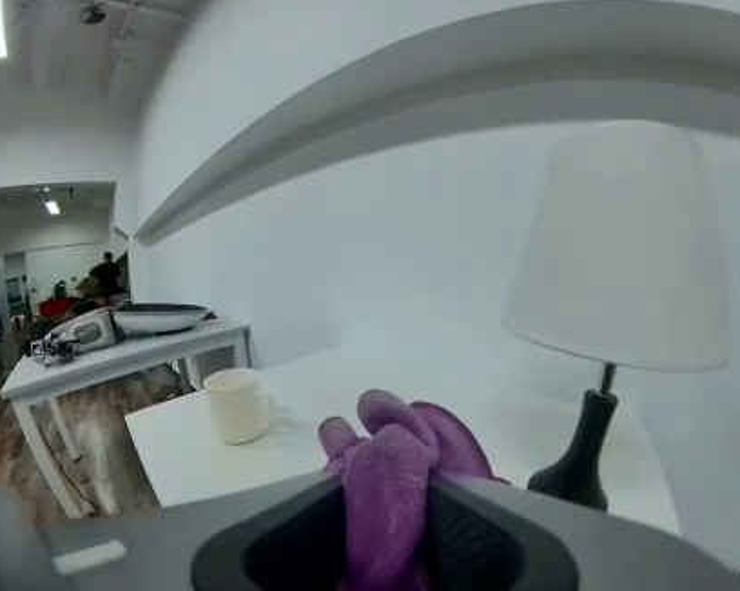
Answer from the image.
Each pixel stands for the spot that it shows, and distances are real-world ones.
What is the direct line distance between the point at 425,319 and the point at 399,377?
15.6 cm

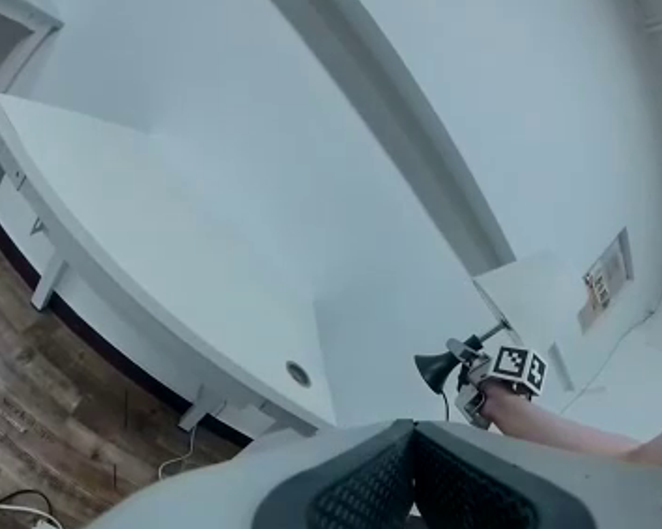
What is the direct line distance between the point at 455,275 and the point at 238,118?
97.8 cm

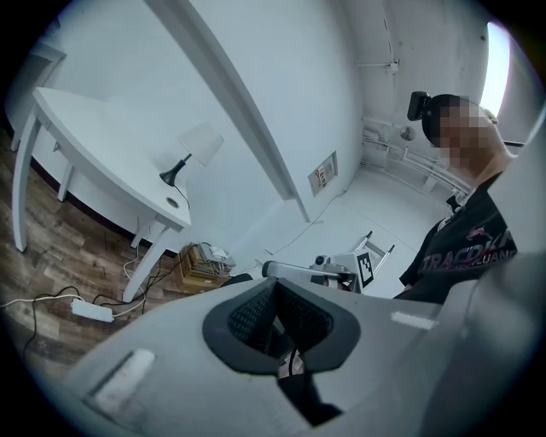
What is the direct line distance between the point at 261,253 and the point at 314,186?
116.6 cm

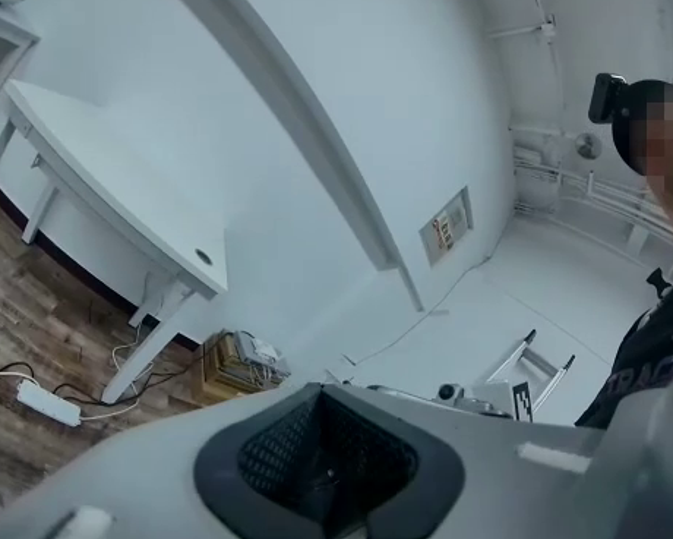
What is the direct line distance between the point at 322,320 and the point at 493,305?
149.0 cm

